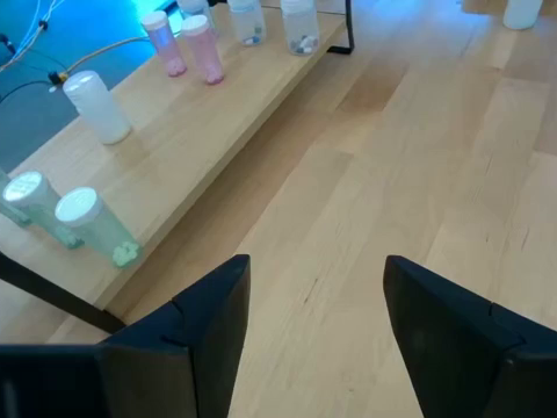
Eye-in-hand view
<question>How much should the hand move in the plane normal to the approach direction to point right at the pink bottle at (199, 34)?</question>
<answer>left 9.0 cm, then up 9.3 cm</answer>
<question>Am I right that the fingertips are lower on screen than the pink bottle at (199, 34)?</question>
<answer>yes</answer>
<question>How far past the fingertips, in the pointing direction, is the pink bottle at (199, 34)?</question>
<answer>28.7 cm</answer>
